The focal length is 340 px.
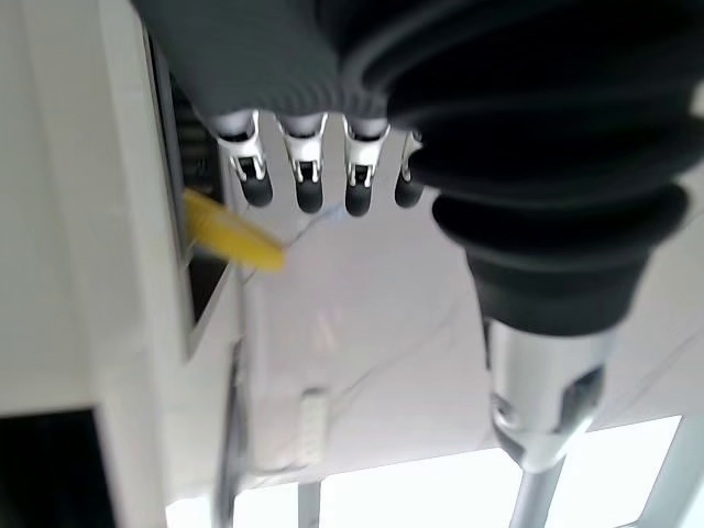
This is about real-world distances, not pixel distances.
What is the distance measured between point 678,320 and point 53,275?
5.009ft

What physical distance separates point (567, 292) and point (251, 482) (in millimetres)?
1030

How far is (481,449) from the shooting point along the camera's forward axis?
1.088 meters

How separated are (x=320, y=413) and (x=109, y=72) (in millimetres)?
859

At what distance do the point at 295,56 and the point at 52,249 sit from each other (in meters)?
0.228

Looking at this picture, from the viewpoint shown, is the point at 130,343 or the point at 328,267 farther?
the point at 328,267

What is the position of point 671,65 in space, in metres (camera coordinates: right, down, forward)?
(0.040, -0.027, 0.043)

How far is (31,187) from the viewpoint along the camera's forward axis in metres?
0.202

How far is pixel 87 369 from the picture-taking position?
235 millimetres

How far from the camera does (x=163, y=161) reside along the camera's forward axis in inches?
9.36

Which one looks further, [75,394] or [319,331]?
[319,331]

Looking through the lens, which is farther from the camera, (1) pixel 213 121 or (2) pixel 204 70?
(1) pixel 213 121

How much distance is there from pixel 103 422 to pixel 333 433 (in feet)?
2.547

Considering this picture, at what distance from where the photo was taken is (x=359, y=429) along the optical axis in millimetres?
957

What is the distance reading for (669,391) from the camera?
46.98 inches

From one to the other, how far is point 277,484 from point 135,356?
871mm

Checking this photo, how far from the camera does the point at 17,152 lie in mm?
197

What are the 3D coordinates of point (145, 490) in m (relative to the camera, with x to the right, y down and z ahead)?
(-0.150, 0.150, 0.250)

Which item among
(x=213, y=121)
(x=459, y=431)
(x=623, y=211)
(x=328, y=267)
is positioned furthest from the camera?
(x=459, y=431)

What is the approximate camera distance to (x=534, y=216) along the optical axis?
0.226ft

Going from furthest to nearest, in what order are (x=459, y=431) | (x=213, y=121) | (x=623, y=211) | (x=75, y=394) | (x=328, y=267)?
(x=459, y=431), (x=328, y=267), (x=75, y=394), (x=213, y=121), (x=623, y=211)

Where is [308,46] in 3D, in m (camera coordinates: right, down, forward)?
(-0.008, -0.041, 0.060)

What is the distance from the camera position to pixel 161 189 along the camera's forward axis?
0.222m
